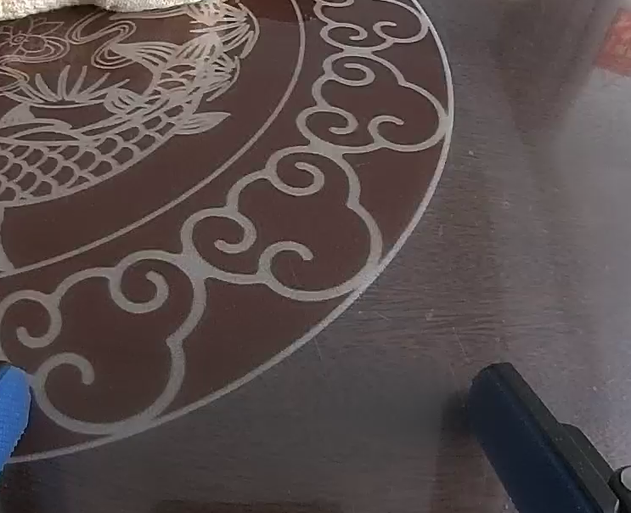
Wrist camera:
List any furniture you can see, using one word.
Table
Depth of the dark round table at pixel (577, 141) from the viewer? Answer in a sentence.
The depth is 17.2 cm.
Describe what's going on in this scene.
A dark, glossy tabletop fills the view, with a large circular design of pale lines showing scales and curling cloud shapes. A dark gripper finger reaches in at the bottom right, and part of something blue shows at the left edge. A pale, rough-textured object is partly visible at the top left, and there is a reddish patch at the top right.
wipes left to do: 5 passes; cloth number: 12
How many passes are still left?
5 passes
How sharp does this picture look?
Slightly soft, but clear enough
